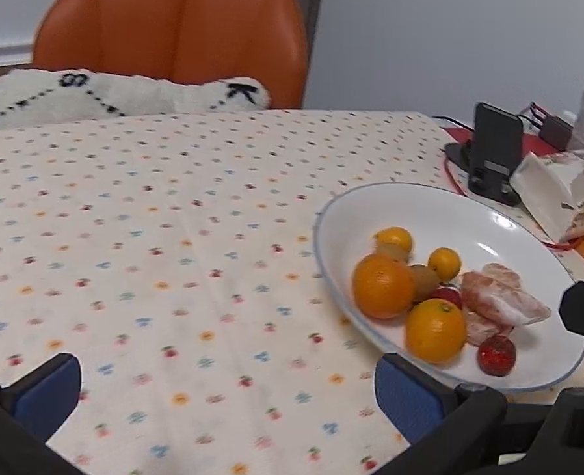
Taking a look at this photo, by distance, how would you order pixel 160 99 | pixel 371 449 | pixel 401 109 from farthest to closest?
pixel 401 109
pixel 160 99
pixel 371 449

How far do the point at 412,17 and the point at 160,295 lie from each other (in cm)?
131.3

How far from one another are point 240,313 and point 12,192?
0.224 meters

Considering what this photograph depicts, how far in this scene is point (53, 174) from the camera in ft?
1.268

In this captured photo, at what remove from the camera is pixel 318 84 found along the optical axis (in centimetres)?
184.8

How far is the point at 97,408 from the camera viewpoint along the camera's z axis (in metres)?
0.221

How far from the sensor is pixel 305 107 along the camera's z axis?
1945 millimetres

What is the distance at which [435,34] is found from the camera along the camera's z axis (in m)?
1.246

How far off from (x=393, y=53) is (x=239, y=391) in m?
1.383

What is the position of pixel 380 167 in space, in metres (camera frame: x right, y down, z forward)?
(0.092, -0.072, 0.493)

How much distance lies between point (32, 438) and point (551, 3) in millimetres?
1171

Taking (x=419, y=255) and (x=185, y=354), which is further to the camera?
(x=419, y=255)

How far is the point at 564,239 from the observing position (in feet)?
1.439

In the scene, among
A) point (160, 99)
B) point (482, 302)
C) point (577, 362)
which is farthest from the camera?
point (160, 99)

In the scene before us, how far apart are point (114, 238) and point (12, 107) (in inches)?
19.63

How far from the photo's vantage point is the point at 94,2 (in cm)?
72.2

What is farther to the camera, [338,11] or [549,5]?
[338,11]

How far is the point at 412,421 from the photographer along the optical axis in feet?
0.384

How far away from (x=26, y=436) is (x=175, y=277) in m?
0.243

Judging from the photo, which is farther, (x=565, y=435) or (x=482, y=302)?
(x=482, y=302)

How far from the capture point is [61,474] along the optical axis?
0.061m

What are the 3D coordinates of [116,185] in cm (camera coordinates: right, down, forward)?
(-14.7, -4.4, 38.7)

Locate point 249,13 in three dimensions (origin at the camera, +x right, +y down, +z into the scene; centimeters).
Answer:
(-6.3, -37.3, 74.6)
